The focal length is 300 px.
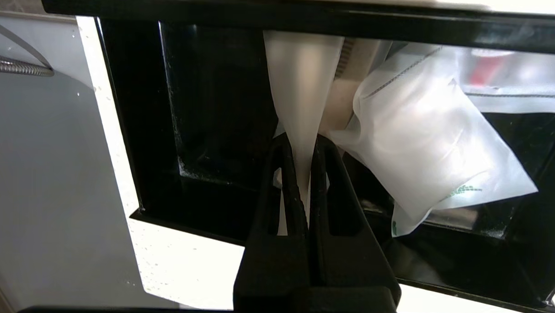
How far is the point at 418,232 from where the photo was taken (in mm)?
163

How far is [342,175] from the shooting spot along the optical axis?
10.6 centimetres

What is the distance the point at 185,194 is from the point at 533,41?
0.562 ft

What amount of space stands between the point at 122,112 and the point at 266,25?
3.46 inches

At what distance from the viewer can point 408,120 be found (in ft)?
0.364

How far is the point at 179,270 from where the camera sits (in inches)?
10.94

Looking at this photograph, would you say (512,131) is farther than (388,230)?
No

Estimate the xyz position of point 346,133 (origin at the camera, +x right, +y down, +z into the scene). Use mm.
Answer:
(31, -10, 134)

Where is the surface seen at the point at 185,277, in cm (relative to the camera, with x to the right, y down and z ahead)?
(-8.7, 11.4, 28.0)

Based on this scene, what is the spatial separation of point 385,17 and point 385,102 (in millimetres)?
39

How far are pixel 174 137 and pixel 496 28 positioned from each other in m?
0.162

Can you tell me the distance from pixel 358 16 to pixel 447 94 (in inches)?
1.95

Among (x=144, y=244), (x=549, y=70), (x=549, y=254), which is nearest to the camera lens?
(x=549, y=70)

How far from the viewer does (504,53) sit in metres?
0.101

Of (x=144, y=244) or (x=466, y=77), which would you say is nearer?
(x=466, y=77)

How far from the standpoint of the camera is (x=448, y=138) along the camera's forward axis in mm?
109

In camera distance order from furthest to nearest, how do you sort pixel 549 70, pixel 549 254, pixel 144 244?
pixel 144 244, pixel 549 254, pixel 549 70

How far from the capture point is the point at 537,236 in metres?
0.136

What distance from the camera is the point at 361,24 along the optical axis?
0.083 m

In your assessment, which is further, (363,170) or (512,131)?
(363,170)

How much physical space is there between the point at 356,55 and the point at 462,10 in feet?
0.156

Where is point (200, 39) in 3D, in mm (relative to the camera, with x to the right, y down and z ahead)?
(-39, -59, 151)

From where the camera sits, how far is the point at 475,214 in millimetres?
157
